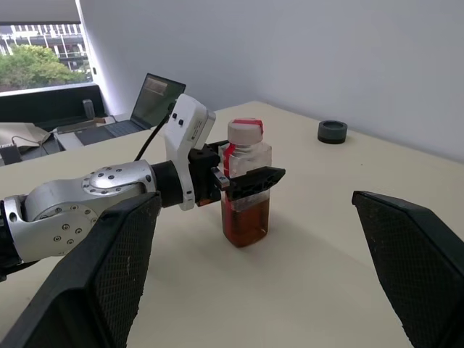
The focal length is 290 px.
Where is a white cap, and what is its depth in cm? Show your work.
Location: (243, 130)
Opposite edges: (228, 131), (262, 131)
Size in pixels = 262 - 228 = 34 px
True size ~ 3.5 cm
Distance from the camera = focal length * true size / size in pixels = 290 * 3.5 / 34 = 29.9 cm
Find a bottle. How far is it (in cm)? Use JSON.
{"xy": [245, 215], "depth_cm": 33.2}
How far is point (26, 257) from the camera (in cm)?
22.7
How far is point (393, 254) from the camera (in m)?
0.08
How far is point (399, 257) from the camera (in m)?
0.08
